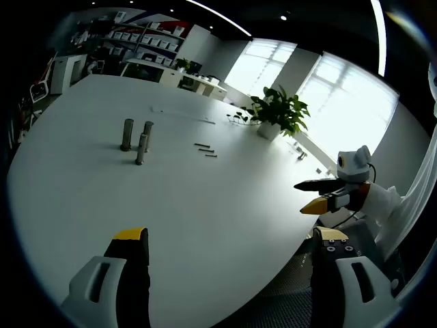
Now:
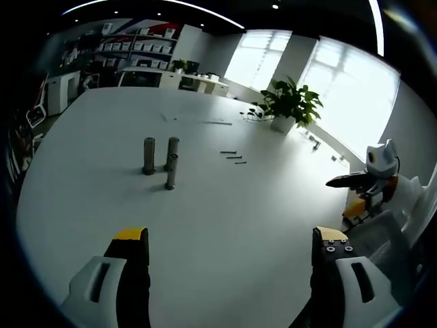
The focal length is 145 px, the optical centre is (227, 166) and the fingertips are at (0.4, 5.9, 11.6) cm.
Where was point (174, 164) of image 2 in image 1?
[143, 142]
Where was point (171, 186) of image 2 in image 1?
[140, 162]
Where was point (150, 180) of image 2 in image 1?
[124, 155]
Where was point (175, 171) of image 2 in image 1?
[143, 148]
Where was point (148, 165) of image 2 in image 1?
[126, 143]
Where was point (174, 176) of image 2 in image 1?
[142, 153]
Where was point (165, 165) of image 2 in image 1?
[139, 144]
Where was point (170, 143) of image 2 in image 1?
[145, 126]
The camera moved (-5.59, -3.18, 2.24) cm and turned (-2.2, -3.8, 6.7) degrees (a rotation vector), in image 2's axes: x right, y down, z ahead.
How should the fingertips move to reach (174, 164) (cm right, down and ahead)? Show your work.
In image 1: (143, 142)
Lens distortion: too large to triangulate
Estimated depth ≈ 20.7 cm
Right of the camera ≈ -7.9 cm
Down from the camera ≈ -0.3 cm
From the fingertips = (right, down, depth) − fingertips = (-7.9, -0.3, 20.7) − (0.4, 5.9, 11.6) = (-8.3, -6.2, 9.1) cm
Between the fingers? no
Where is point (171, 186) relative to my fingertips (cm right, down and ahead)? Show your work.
In image 1: (140, 162)
Lens distortion: large, but it mostly cancels out here
With the camera's turn undone = (140, 162) rotated by (2.2, 3.8, -6.7) degrees = (152, 166)
Parallax in y = 166 − 186 = -20 px
Pixels from centre = 166 − 166 = 0 px
Depth = (focal length × move down − pixels from centre × move ahead) ÷ parallax = (145 × (-3.18) − 0 × 2.24) ÷ (-20) = (-461.1 − 0) ÷ (-20) = -461.1 ÷ (-20) = 23.1 cm
Right of the camera ≈ -9.5 cm
Down from the camera ≈ 3.3 cm
From the fingertips = (right, down, depth) − fingertips = (-9.5, 3.3, 23.1) − (0.4, 5.9, 11.6) = (-9.9, -2.6, 11.5) cm
Between the fingers? no
